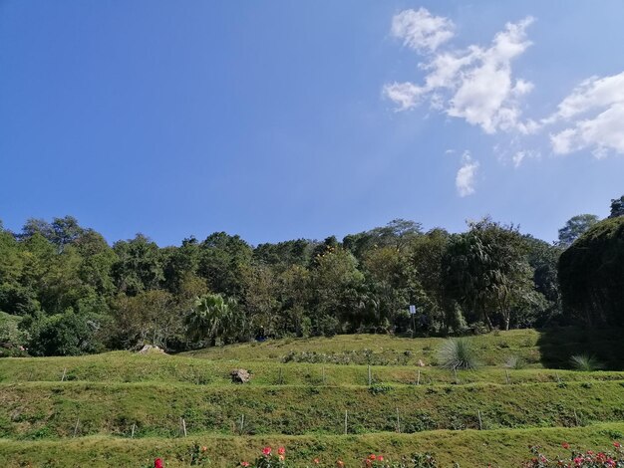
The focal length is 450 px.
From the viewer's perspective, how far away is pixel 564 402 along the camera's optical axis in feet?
62.0

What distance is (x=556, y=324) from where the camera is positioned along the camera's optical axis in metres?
53.9

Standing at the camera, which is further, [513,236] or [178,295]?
[178,295]

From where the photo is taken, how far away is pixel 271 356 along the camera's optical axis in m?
31.5

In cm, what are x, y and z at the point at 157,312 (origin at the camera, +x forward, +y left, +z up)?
(4475, 1546, -785)

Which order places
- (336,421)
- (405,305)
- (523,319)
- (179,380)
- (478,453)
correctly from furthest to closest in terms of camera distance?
(523,319) > (405,305) > (179,380) > (336,421) > (478,453)

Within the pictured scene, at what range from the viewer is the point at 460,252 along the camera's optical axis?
41.5 m

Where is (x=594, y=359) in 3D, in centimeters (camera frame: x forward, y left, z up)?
(2777, -1760, -785)

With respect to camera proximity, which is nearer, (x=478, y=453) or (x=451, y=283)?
(x=478, y=453)

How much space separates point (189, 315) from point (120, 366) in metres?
16.3

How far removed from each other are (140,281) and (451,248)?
44281 mm

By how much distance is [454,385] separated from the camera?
798 inches

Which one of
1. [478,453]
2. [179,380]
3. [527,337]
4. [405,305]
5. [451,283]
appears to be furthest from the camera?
[405,305]

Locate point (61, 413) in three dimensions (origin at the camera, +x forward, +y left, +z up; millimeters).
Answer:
(18031, 10140, -7277)

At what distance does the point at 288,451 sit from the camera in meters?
14.3

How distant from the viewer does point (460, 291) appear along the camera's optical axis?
1613 inches

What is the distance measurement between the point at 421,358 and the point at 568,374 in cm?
836

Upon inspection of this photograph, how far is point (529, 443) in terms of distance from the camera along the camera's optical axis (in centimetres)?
1486

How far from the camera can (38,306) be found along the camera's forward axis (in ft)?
183

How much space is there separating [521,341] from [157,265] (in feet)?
166

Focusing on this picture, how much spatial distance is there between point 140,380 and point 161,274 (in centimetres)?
4410

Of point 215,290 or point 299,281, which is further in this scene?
point 215,290

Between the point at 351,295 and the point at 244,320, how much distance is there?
11.0m
